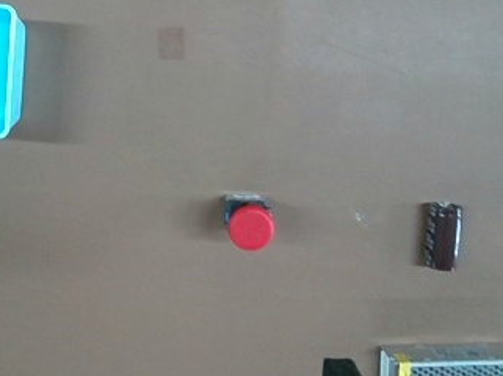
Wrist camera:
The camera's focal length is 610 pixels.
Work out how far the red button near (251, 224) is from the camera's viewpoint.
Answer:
50.6 centimeters
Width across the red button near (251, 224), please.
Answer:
3.8 centimeters
